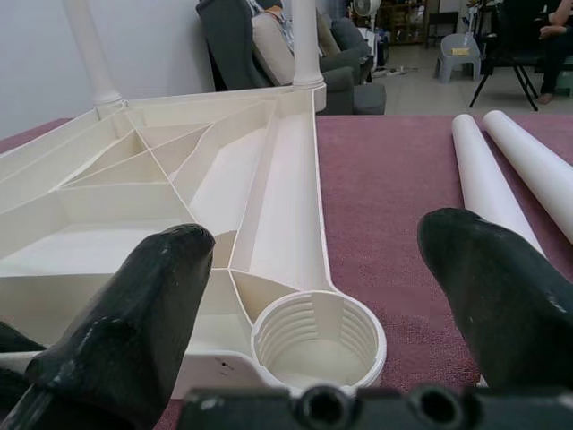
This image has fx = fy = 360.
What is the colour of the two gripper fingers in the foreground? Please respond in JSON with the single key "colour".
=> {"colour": "black"}
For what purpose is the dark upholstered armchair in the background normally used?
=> Sitting and relaxing
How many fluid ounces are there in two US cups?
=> There are 16 US fluid ounces in two US cups.
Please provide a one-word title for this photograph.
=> Assembly
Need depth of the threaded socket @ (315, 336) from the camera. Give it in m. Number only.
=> 0.167
